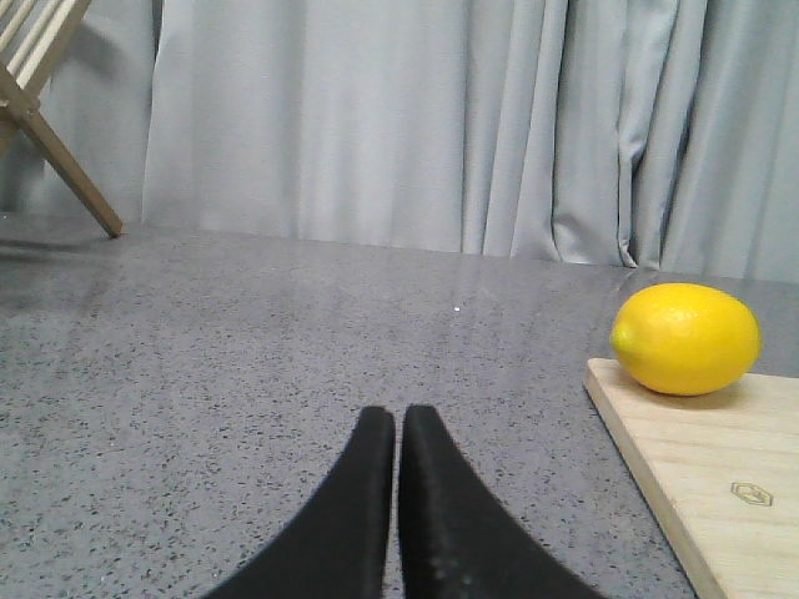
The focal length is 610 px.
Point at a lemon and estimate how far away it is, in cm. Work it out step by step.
Pixel: (683, 337)
Edges: (611, 339), (760, 339)
Apparent span = 760 - 611 = 149 px
Actual span: about 8.0 cm
Distance = focal length * actual span / apparent span = 610 * 8.0 / 149 = 32.8 cm
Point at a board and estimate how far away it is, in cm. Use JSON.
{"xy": [712, 458], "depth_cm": 30.1}
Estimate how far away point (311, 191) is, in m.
0.723
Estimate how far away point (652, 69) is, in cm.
64.3
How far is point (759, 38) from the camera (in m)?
0.660
